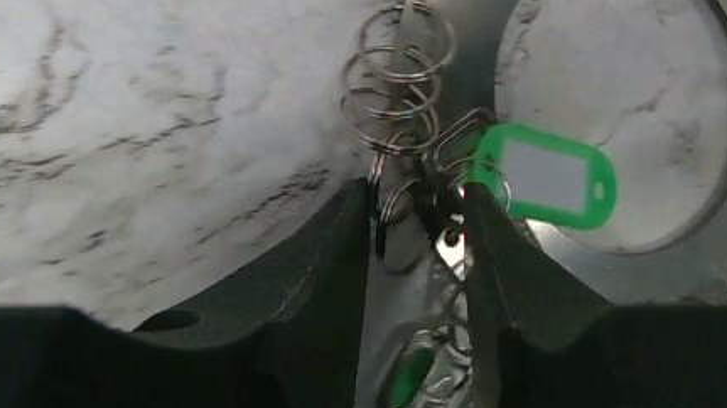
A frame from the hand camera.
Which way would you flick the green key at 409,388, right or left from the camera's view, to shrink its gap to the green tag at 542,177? right
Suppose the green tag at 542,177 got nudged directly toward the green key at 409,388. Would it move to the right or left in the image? left
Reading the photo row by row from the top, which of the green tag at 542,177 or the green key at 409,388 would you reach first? the green tag
